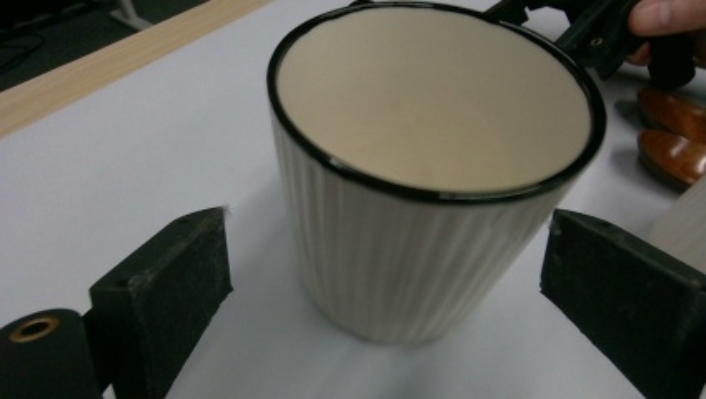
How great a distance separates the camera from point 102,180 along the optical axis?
0.198m

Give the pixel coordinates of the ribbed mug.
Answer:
(425, 175)

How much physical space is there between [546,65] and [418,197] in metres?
0.068

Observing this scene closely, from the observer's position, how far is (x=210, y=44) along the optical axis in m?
0.292

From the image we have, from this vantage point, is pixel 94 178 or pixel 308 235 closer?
pixel 308 235

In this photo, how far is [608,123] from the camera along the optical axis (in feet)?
0.786

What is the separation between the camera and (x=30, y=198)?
189 millimetres

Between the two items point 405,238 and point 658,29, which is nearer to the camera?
point 405,238

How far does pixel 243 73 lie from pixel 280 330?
0.194 meters

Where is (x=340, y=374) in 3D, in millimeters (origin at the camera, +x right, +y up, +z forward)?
(-5, -68, 140)

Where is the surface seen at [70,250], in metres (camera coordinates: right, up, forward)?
(-0.134, -0.024, 0.170)

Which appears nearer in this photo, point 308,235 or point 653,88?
point 308,235

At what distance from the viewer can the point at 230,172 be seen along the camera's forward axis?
0.204 metres

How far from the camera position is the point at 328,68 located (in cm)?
11.6

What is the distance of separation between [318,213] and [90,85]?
29.4 centimetres

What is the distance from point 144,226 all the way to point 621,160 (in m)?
0.273

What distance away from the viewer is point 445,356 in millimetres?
145

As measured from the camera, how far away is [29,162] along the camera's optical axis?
205 mm
